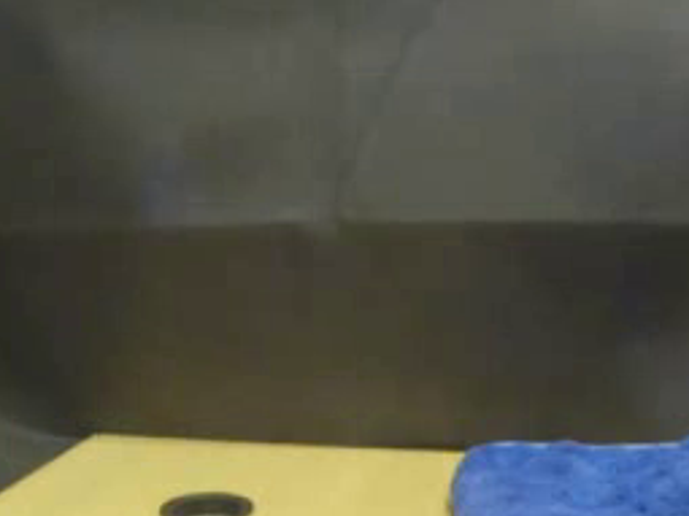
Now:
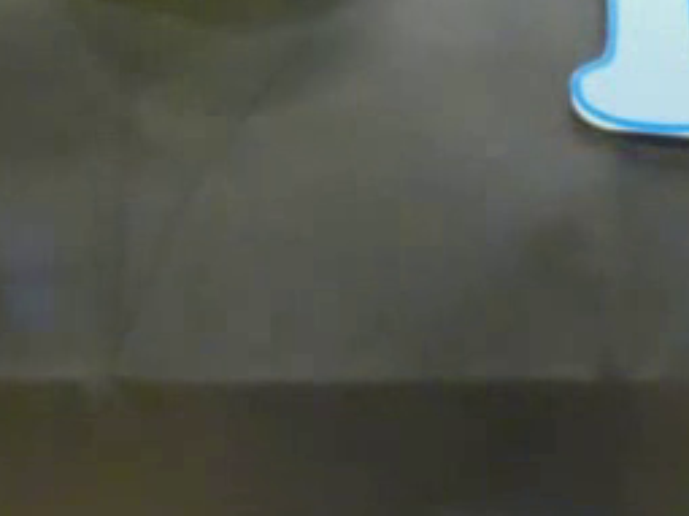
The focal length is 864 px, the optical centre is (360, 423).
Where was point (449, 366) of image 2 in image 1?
[643, 216]
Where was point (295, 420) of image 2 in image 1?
[504, 264]
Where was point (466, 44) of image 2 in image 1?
out of view
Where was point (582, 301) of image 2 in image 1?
out of view
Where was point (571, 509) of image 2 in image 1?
out of view
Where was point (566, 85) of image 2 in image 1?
out of view
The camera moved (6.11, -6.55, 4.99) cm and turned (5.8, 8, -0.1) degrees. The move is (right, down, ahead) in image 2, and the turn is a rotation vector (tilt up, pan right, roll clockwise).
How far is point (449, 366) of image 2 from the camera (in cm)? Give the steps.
Match in image 1: (643, 216)
Lens distortion: too large to triangulate
Depth ≈ 57.6 cm
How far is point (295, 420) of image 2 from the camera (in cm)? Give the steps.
Match in image 1: (504, 264)
Lens distortion: too large to triangulate
Depth ≈ 58.0 cm
